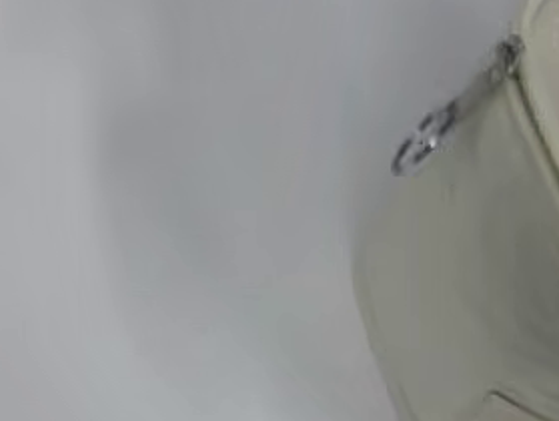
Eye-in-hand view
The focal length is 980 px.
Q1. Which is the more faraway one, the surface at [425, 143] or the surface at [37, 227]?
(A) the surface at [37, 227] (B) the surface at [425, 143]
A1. (A)

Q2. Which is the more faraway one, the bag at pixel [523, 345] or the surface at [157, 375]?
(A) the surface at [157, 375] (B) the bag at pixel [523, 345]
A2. (A)

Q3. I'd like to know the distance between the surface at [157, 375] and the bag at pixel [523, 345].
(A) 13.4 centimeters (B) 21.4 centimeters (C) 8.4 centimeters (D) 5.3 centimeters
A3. (A)

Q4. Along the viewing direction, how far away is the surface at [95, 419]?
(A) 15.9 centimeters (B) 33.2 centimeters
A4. (B)

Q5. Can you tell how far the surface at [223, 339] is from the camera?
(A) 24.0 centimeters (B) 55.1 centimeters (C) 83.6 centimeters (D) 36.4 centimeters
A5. (D)

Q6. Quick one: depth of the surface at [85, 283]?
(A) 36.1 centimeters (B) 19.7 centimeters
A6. (A)

